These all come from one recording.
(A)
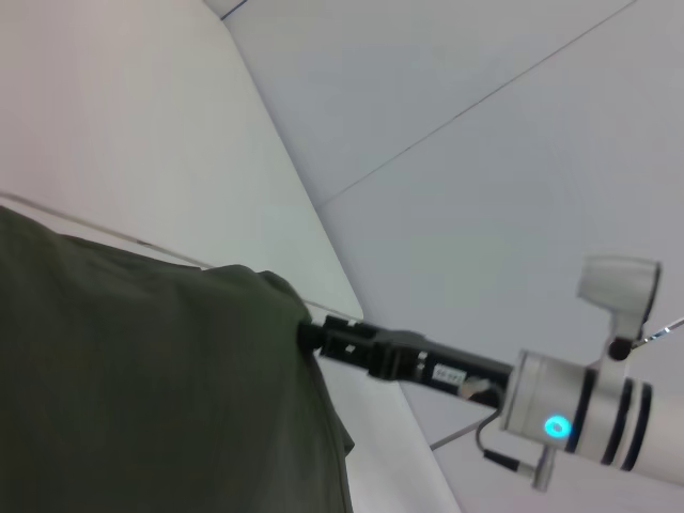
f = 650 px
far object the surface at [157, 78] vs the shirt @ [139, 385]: surface at [157, 78]
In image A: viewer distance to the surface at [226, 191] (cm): 69.1
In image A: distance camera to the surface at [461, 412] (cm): 84.9
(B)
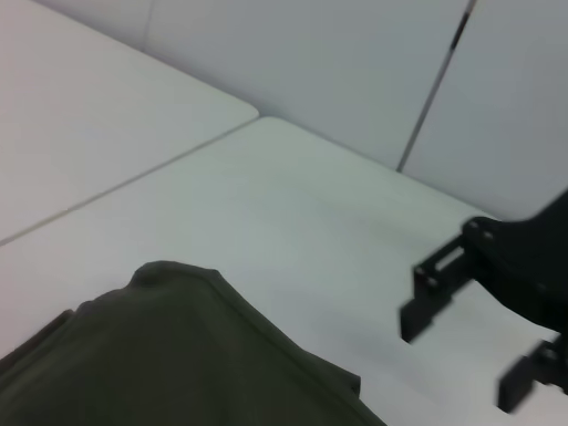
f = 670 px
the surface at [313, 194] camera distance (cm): 71.3
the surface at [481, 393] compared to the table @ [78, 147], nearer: surface at [481, 393]
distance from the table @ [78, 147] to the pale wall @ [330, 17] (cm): 35.4
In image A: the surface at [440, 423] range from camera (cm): 85.7
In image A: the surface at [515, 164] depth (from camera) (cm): 87.4
